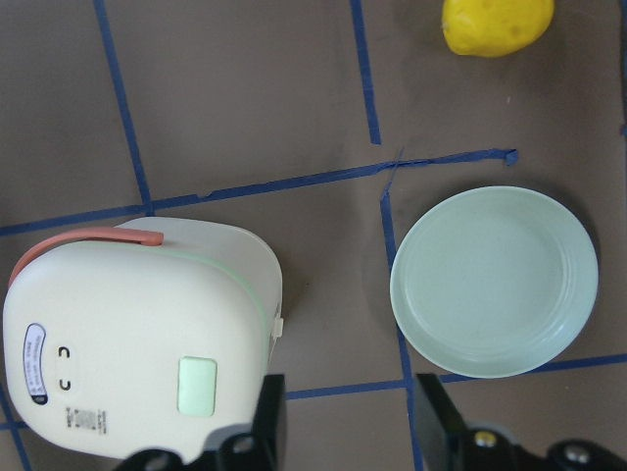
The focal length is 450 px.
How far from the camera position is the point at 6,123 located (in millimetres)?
465

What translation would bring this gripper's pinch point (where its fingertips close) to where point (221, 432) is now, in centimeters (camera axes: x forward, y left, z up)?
(16.2, 8.0, -8.2)

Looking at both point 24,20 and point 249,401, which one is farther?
point 24,20

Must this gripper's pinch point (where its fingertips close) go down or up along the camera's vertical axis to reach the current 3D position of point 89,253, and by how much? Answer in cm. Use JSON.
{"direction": "up", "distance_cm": 4.5}

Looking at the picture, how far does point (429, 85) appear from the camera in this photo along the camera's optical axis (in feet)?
1.420

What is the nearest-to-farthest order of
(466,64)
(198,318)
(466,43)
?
1. (198,318)
2. (466,43)
3. (466,64)

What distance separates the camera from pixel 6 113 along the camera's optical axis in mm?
463

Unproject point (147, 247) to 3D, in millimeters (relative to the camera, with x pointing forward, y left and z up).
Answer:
(329, 125, -11)

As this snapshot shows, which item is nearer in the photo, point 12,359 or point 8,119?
point 12,359

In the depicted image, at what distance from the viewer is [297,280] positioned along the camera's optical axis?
0.486 m

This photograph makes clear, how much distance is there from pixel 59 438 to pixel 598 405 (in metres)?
0.526

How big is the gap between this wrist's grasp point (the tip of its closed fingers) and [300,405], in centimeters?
38.8

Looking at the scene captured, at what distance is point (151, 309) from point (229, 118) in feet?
0.732

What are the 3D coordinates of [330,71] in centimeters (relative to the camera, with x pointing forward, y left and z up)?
(43.6, -1.1, 15.5)

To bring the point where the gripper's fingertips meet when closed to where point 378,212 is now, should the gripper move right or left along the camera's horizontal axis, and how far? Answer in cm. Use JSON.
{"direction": "right", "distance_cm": 5.0}

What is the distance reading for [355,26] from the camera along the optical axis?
0.425 metres

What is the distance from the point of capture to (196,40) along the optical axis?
1.433ft

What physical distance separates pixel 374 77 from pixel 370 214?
13.4 centimetres

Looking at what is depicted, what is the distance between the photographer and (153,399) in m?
0.317

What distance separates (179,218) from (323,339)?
0.666 ft

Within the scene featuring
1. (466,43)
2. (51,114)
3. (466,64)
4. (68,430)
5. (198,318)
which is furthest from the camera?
(51,114)

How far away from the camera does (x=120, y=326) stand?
0.306 meters

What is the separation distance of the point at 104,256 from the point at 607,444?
0.558 meters

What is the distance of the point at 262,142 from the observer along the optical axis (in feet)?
1.493

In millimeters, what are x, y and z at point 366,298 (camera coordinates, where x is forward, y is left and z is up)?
(486, -51, -71)

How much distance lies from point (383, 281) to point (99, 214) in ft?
1.020

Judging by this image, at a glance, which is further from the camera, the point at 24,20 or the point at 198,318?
the point at 24,20
